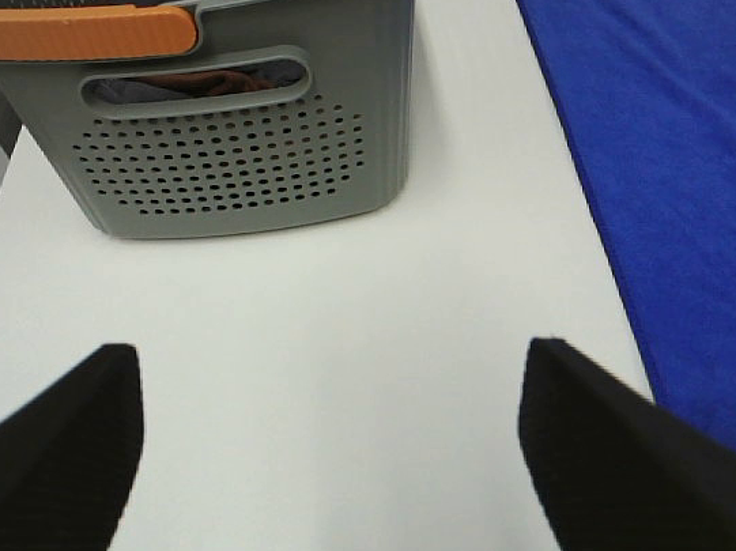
What about the orange handle near (85, 31), within 24 inches of the jaw tips?
[A] No [B] Yes
Answer: [B]
Would a 5.3 inches advance of the TCP along its approach vector fall short of the grey perforated basket near (306, 153)?
[A] No [B] Yes
Answer: [B]
Tell me if the tool tip is pointed at the grey perforated basket near (306, 153) with no more than 0.8 inches of miss.
[A] Yes [B] No
Answer: [B]
